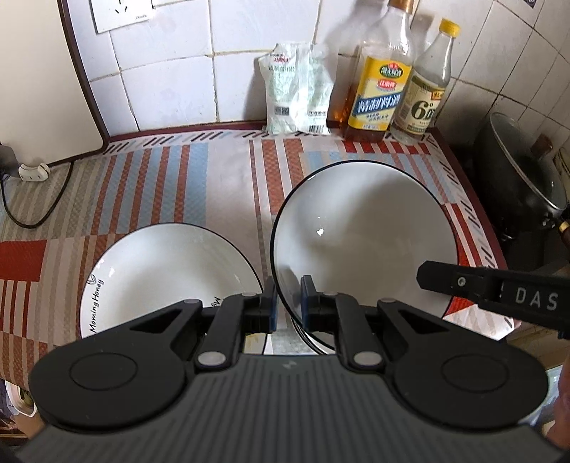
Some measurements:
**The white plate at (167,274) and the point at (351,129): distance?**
34.6 cm.

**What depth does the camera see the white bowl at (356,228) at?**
16.8 cm.

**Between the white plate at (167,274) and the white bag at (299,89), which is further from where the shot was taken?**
The white bag.

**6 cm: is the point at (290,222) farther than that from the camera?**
Yes.

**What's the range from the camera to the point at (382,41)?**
29.8 cm.

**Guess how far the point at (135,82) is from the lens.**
32.7 cm.

